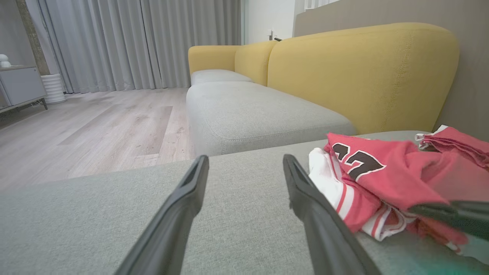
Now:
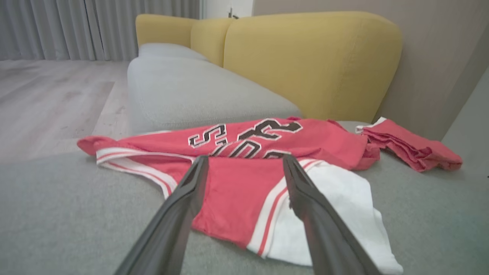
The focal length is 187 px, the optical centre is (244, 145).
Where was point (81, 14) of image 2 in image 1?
[144, 52]
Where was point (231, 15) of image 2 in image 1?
[272, 38]
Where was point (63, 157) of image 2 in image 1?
[171, 165]
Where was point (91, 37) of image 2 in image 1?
[151, 69]
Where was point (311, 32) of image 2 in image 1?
[358, 47]
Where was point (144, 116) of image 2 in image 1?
[213, 134]
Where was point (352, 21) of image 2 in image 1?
[401, 33]
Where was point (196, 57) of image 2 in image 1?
[242, 79]
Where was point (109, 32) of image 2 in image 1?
[166, 64]
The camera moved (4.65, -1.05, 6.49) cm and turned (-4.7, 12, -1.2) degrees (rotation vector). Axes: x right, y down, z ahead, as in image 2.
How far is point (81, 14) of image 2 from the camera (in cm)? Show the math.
Same point in image 1: (144, 52)
Lens distortion: too large to triangulate
Depth by eye ~ 233.7 cm
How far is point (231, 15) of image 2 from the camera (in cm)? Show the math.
Same point in image 1: (272, 38)
Lens distortion: small
Corrected for the turn = (272, 38) rotated by (4.7, -12, 1.2) degrees = (236, 18)
Disparity in x = 236 - 231 = 5 px, too small to triangulate
Depth by eye ~ 191.3 cm
